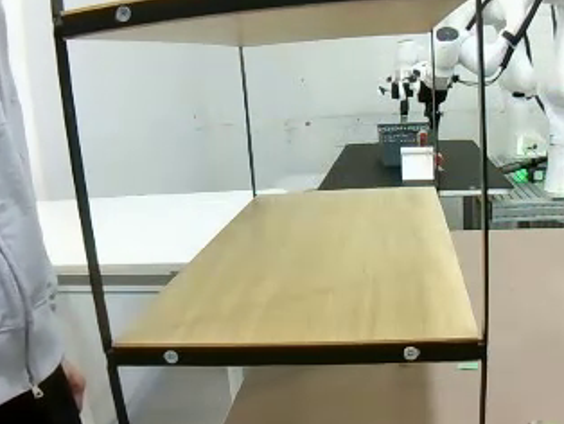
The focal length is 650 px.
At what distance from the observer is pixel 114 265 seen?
1.093 metres

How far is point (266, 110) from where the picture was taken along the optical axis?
3.575 meters

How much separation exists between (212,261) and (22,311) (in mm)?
254

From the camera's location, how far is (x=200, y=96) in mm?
3340

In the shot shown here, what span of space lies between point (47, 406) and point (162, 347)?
1.379 ft

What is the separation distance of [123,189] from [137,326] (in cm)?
211.7

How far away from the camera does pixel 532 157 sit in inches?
99.19

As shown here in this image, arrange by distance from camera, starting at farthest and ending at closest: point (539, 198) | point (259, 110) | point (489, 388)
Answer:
1. point (259, 110)
2. point (539, 198)
3. point (489, 388)

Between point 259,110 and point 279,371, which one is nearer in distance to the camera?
point 279,371

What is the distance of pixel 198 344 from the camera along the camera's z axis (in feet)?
1.093

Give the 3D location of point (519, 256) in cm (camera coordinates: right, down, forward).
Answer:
(35.4, 6.2, 92.3)

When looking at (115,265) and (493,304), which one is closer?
(493,304)

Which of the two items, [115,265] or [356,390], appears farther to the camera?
[115,265]

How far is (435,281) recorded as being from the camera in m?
0.395

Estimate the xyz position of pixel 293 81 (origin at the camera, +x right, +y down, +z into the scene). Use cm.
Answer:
(6.3, -71.4, 351.8)

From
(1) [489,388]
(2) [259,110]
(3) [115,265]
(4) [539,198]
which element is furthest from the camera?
(2) [259,110]

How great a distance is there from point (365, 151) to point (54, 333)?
76.33 inches

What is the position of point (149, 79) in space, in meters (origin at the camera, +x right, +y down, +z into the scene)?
(-0.558, -0.564, 2.693)

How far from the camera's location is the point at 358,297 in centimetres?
37.8

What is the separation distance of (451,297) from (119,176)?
2.133m

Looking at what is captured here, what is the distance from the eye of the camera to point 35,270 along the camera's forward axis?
639 millimetres

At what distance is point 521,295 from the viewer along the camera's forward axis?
77.2 cm

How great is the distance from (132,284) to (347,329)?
0.815 m
